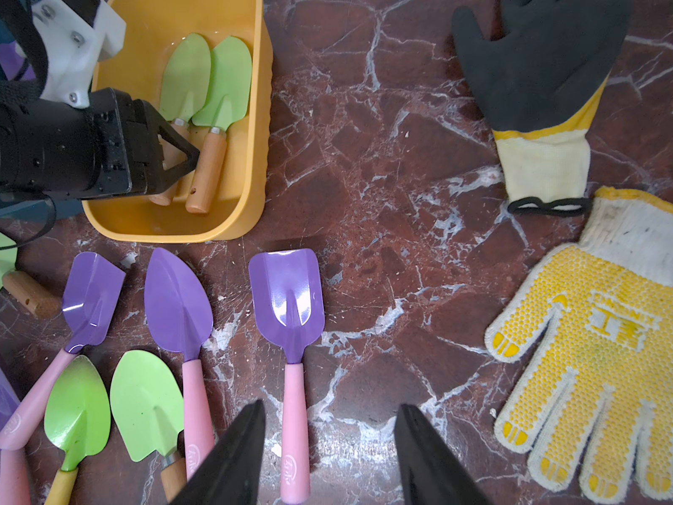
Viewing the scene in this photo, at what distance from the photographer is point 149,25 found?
29.9cm

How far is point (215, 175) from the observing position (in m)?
0.278

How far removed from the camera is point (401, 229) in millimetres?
278

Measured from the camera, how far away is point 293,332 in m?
0.272

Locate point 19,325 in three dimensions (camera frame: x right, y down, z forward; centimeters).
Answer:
(-37.4, 8.0, 32.1)

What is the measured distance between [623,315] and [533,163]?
139 mm

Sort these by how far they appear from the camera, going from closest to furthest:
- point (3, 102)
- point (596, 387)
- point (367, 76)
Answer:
point (3, 102) → point (596, 387) → point (367, 76)

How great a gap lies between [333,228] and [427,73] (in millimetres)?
175

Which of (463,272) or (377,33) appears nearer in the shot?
(463,272)

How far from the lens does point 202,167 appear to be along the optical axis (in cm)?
27.3

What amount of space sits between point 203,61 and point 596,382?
18.70 inches

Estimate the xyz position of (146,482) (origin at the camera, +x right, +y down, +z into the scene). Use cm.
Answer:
(-19.5, 21.9, 28.2)

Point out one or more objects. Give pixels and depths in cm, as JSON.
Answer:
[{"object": "yellow dotted glove", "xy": [598, 371], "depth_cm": 23.9}, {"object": "black glove", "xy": [541, 65], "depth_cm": 25.3}]

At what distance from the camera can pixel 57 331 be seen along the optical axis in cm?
31.4

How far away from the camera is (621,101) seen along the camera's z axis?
26.5 centimetres

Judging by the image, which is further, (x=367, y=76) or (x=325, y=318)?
(x=367, y=76)

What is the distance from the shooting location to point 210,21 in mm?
313

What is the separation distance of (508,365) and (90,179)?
1.199 ft
